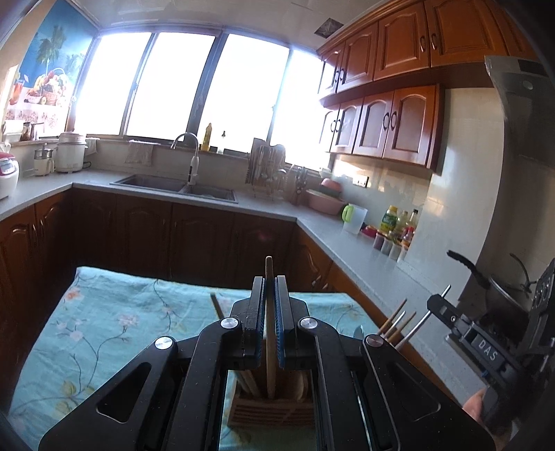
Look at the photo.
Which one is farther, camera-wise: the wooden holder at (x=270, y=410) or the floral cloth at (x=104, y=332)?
The floral cloth
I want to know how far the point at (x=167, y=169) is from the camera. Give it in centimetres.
Approx. 145.8 centimetres
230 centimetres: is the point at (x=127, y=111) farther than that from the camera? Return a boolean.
False
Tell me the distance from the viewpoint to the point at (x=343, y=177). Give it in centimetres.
Approx. 176.6 centimetres
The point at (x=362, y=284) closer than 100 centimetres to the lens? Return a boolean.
True
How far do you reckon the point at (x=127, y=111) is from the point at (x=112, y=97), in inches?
Approx. 10.1 inches
